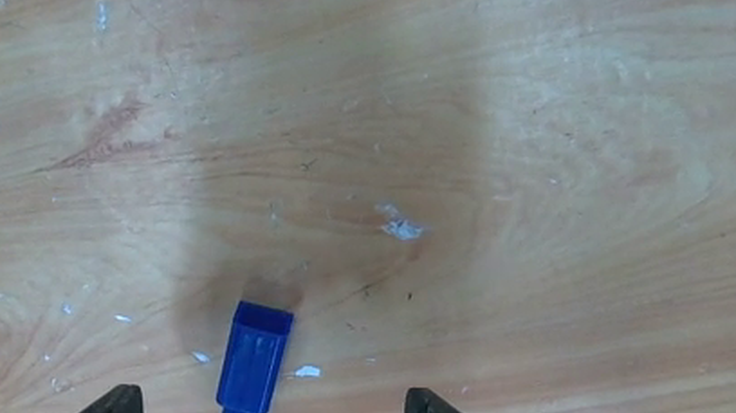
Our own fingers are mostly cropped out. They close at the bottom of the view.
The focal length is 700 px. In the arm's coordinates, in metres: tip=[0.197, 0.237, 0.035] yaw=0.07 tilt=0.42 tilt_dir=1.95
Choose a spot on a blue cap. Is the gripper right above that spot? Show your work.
Blue cap: at (260, 329)
Where the gripper would land: (257, 372)
Offset right in the image ≈ 0.001 m
Offset up in the image ≈ 0.011 m
Image right, in the arm's axes = (cos(yaw), sin(yaw)) = (cos(0.07), sin(0.07)) = (0.998, 0.070)
Image up, in the arm's axes = (-sin(yaw), cos(yaw)) = (-0.070, 0.998)
Move = offset right · image right + offset up · image up = 0.001 · (0.998, 0.070) + 0.011 · (-0.070, 0.998) = (0.000, 0.011) m
Target = tip + move = (0.197, 0.237) + (0.000, 0.011) = (0.197, 0.248) m
Distance to move = √(0.000² + 0.011²) = 0.011 m
Lined up (within 0.02 m)? 0.011 < 0.02, so yes
